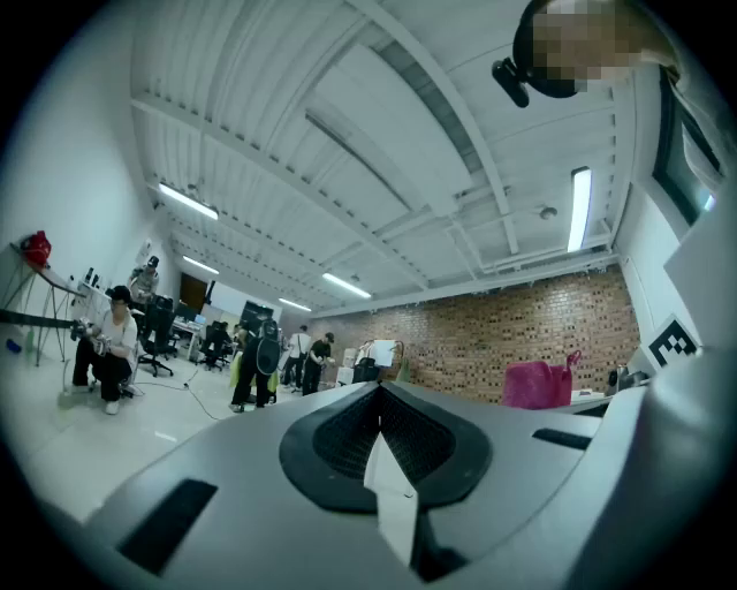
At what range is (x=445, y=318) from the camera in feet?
10.017

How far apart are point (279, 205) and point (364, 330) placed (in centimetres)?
335.9

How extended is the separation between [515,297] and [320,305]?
18.472 feet

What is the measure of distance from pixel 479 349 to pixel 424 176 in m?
2.491

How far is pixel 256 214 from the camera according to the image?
2.478m

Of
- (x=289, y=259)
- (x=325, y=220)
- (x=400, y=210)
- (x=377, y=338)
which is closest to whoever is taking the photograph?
(x=400, y=210)

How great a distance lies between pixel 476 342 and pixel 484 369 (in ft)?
1.419

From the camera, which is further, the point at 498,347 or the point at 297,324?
the point at 297,324

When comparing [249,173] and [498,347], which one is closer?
[249,173]

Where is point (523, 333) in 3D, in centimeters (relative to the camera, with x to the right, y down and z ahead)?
(213.8, 56.5, 203.8)

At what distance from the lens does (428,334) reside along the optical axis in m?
3.150

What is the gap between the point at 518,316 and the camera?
2.175 meters

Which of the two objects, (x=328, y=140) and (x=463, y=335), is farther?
(x=463, y=335)

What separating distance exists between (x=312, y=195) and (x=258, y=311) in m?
5.514

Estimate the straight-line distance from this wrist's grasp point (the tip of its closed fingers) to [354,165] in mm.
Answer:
2114

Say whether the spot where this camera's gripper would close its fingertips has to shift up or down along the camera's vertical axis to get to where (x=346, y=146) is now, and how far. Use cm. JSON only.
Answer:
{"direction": "up", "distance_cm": 132.2}

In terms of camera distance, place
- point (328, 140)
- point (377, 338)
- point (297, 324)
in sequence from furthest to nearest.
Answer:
point (297, 324) > point (377, 338) > point (328, 140)

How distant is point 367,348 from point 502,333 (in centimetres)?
240.8

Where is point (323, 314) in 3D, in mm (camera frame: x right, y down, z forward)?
(-1877, 704, 6105)

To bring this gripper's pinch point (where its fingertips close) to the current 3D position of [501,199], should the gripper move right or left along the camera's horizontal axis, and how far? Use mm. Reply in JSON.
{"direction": "right", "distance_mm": 1319}

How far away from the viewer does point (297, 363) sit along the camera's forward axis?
400.3cm

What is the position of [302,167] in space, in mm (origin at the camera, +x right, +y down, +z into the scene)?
(-854, -1491, 1691)

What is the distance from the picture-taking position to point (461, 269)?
3048 mm

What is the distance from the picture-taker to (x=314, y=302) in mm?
6008

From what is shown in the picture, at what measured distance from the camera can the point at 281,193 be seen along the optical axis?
2.053m

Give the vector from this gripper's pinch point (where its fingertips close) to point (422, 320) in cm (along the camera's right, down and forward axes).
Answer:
(92.8, 47.4, 327.7)

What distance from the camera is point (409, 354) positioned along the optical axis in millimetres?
3259
